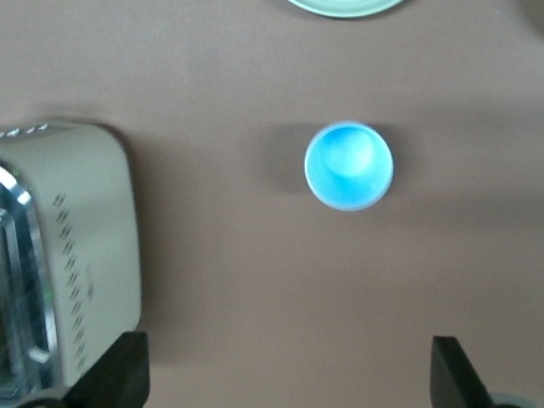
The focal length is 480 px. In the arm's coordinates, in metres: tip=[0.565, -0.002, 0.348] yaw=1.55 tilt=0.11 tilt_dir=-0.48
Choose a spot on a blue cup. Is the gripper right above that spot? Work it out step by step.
Blue cup: pixel (348, 165)
Where the gripper would land: (324, 191)
Gap right in the image ~ 0.023 m
Gap up in the image ~ 0.013 m
Image right, in the arm's axes = (cos(yaw), sin(yaw)) = (cos(1.55), sin(1.55)) = (0.021, 1.000)
Image up, in the arm's axes = (-sin(yaw), cos(yaw)) = (-1.000, 0.021)
Move = gap right * image right + gap up * image up = 0.023 * (0.021, 1.000) + 0.013 * (-1.000, 0.021) = (-0.013, 0.023) m
New position = tip + move = (0.565, -0.002) + (-0.013, 0.023) = (0.552, 0.021) m
Distance to move = sqrt((-0.013)**2 + 0.023**2) = 0.026 m
Lined up (within 0.02 m)? 0.026 >= 0.02, so no
